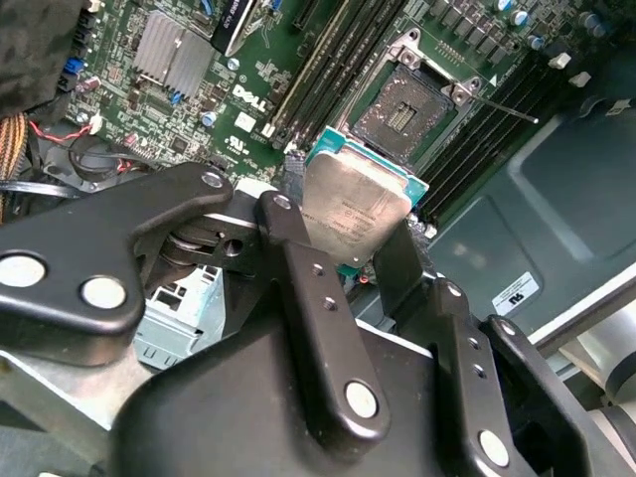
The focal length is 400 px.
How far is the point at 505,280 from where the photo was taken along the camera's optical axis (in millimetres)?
253

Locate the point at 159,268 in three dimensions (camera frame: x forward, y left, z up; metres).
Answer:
(0.097, 0.038, -0.008)

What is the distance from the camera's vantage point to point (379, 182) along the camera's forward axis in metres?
0.140

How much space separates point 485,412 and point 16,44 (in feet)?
0.859

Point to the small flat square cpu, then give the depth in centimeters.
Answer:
[361, 211], 14.6 centimeters

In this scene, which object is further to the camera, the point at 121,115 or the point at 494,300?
the point at 121,115

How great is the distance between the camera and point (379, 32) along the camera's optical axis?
0.845 ft

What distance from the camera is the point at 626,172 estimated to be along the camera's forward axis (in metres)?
0.217

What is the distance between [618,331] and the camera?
330 millimetres

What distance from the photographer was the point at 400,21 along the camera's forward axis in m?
0.255

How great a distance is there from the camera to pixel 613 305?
187 mm

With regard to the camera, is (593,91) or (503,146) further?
(503,146)

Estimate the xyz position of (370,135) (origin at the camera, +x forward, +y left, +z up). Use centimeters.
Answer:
(29.6, -4.0, 7.6)

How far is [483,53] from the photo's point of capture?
0.259 metres

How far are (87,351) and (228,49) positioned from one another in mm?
191

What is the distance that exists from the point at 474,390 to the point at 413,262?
59 mm

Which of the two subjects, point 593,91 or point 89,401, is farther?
point 593,91

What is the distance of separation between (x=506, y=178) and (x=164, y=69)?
262mm
